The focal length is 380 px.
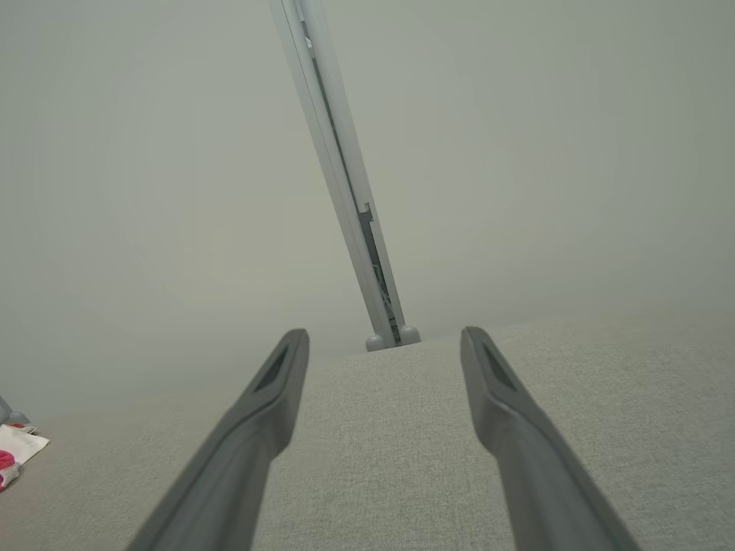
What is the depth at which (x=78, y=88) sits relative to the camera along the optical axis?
665 mm

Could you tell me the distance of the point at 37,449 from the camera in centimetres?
46.6

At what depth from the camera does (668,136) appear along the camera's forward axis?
1.981 feet

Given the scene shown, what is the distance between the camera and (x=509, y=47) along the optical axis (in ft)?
1.93

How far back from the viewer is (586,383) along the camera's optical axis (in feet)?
1.03

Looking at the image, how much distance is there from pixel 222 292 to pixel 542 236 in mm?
628

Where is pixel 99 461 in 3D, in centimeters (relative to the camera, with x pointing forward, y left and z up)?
(39.8, 29.1, -20.2)

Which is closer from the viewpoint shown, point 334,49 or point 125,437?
point 125,437

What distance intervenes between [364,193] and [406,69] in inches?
8.01

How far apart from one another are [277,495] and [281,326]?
1.728 ft

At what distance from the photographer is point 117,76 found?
0.65m

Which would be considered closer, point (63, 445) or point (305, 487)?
point (305, 487)

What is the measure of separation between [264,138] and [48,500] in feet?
1.87

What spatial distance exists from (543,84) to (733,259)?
48.1 cm

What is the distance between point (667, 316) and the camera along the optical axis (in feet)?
1.25

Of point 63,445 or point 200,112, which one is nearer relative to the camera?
point 63,445

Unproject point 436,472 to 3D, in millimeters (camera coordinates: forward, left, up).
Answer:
(265, -50, -144)

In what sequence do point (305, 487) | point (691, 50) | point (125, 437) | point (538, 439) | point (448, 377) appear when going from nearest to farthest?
point (538, 439), point (305, 487), point (448, 377), point (125, 437), point (691, 50)

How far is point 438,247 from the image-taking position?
714mm

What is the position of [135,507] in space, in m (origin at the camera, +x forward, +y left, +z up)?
(0.311, 0.200, -0.200)

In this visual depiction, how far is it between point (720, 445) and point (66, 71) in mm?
965

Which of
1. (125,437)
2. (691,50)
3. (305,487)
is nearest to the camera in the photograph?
(305,487)

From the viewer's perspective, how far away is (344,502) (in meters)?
0.26
